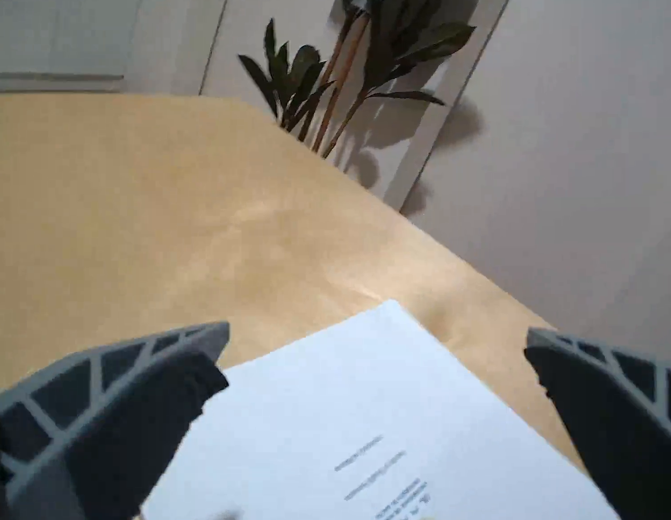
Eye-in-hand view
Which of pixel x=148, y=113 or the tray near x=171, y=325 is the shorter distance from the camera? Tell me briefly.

I can't spot any tray.

How far off is pixel x=332, y=508 from the large thin white booklet near x=369, y=478 in mm? Answer in a sentence.

distance from the large thin white booklet near x=369, y=478 to pixel x=332, y=508 is roughly 25 millimetres

How far does pixel x=553, y=195 lie from the point of view of this shot in mm? Tell me briefly.

The distance from the camera to pixel x=553, y=195 is 1283 millimetres.

Can you tell how far pixel x=483, y=457 is from the camera in mm? Tell me briefly.

The range from the camera to pixel x=483, y=457 is 250 millimetres.

